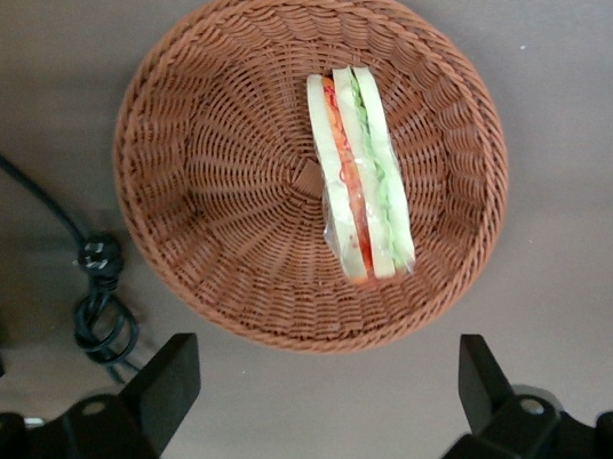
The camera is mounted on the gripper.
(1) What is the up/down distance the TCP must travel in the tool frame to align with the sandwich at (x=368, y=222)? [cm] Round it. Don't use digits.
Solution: two centimetres up
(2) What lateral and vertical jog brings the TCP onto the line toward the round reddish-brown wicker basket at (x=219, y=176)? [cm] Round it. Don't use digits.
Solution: eleven centimetres left / four centimetres up
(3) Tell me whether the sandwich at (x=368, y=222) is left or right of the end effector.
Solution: right
